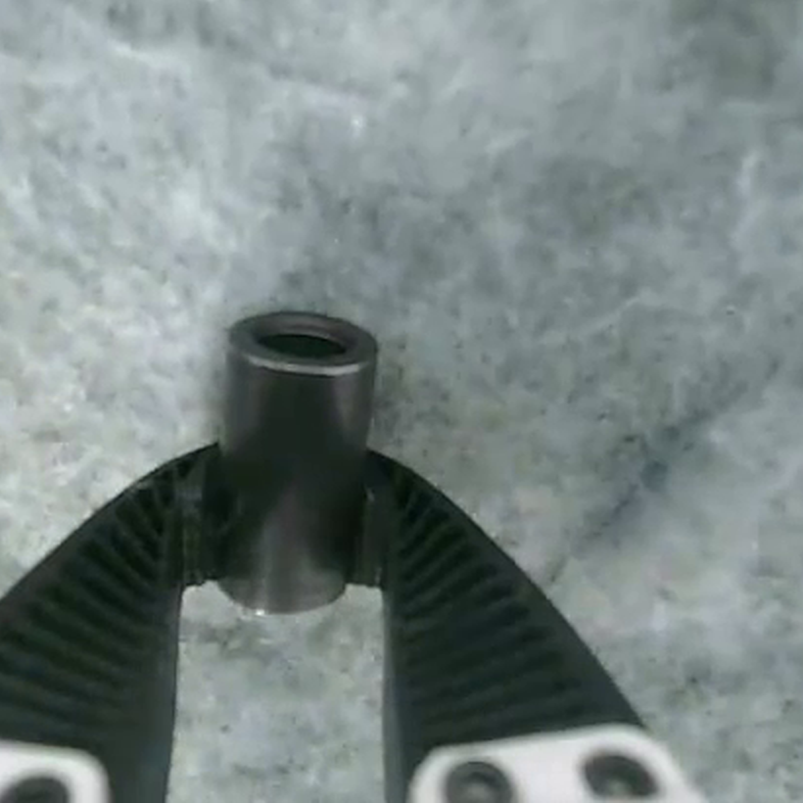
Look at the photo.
### Quick check: width of the short dark metal sleeve?
0.7 inches

### What length does the short dark metal sleeve have?
1.5 inches

### How far back from the lens is the short dark metal sleeve?
4.0 inches

